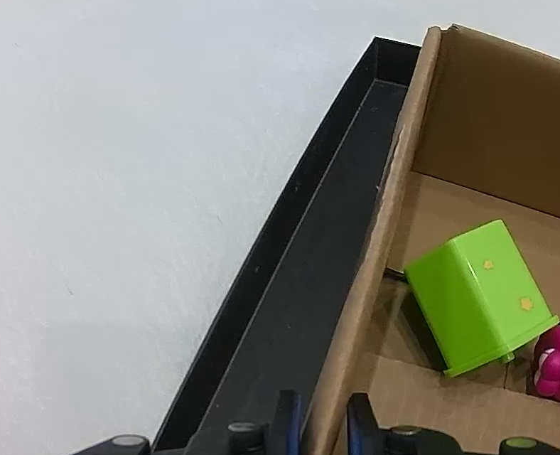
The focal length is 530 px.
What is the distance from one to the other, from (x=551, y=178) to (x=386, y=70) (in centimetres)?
13.2

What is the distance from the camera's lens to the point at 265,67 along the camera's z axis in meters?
0.33

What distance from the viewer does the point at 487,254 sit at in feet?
0.58

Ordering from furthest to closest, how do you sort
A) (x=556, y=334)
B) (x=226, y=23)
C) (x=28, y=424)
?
(x=226, y=23), (x=28, y=424), (x=556, y=334)

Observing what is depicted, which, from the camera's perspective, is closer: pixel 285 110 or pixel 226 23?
pixel 285 110

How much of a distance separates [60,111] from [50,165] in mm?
49

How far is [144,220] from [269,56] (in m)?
0.14

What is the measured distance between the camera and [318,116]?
30.3 centimetres

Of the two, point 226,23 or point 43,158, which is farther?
point 226,23

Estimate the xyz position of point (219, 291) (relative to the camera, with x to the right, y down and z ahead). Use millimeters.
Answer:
(-28, 29, 243)

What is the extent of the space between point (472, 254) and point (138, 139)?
0.679ft

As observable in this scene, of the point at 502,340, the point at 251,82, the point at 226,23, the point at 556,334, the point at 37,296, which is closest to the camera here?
the point at 502,340

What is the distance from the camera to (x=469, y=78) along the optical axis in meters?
0.21

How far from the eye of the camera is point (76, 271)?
0.26m

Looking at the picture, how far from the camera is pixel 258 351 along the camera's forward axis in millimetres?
225

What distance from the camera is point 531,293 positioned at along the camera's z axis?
0.561 feet

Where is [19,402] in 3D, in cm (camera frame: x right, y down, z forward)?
(-12.4, 7.8, 21.7)

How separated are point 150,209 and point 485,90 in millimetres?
174

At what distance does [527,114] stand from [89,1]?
0.37 meters

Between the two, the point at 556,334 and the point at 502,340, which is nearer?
the point at 502,340

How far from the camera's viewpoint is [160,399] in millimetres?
214

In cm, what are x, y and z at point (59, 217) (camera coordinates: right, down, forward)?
(-12.2, -0.7, 27.6)

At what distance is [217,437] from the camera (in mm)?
95
